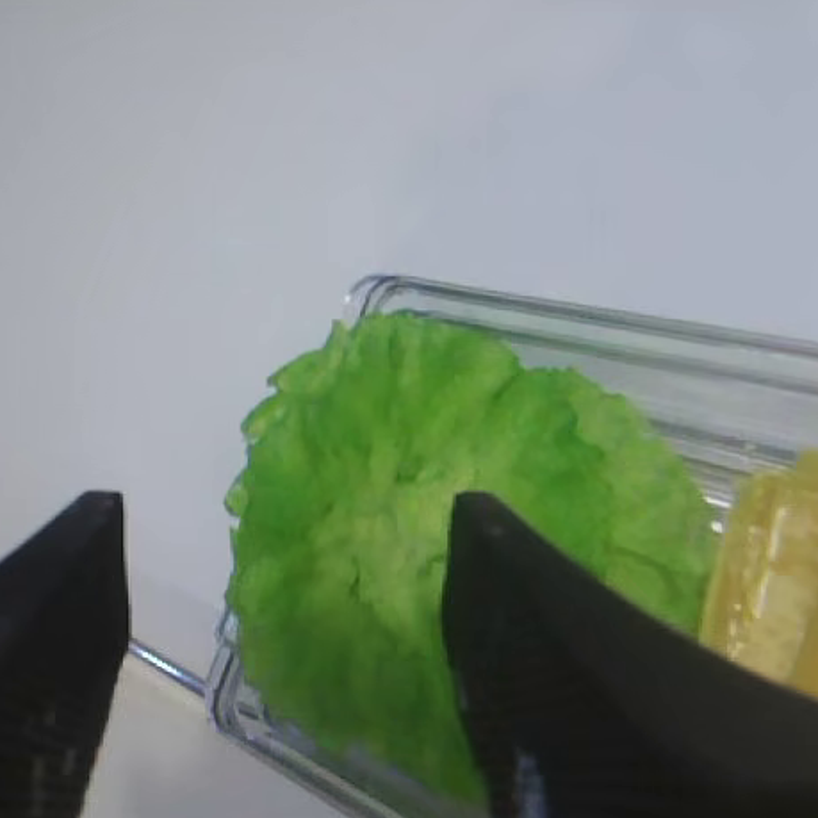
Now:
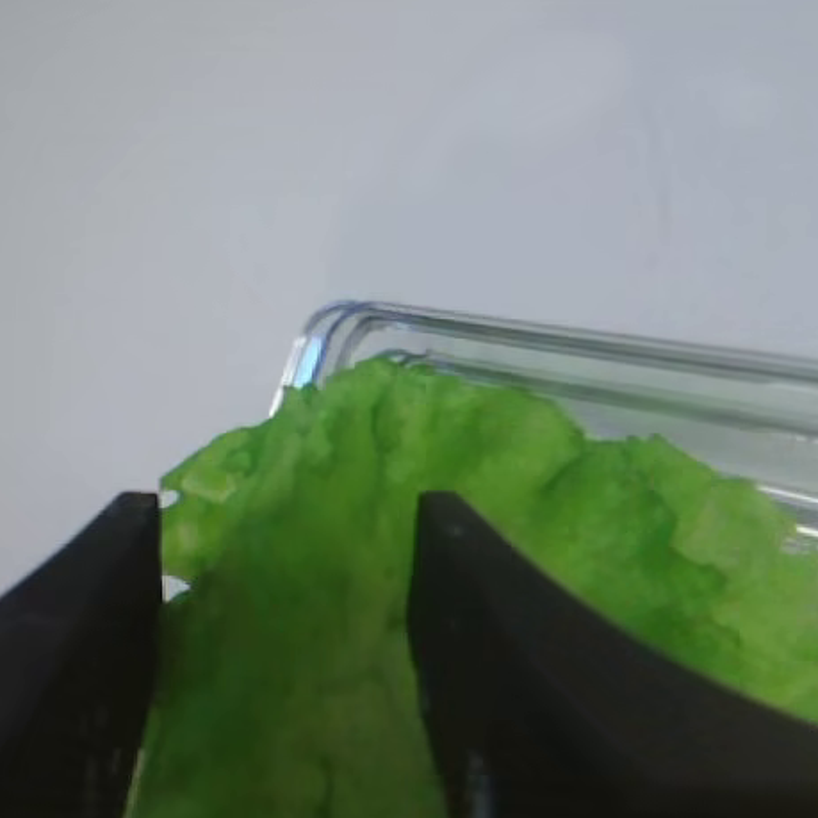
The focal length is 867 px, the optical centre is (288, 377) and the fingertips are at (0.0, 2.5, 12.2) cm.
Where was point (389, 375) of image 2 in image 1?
[400, 319]
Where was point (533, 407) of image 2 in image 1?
[486, 343]
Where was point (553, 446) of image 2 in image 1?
[499, 368]
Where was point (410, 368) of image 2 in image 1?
[416, 318]
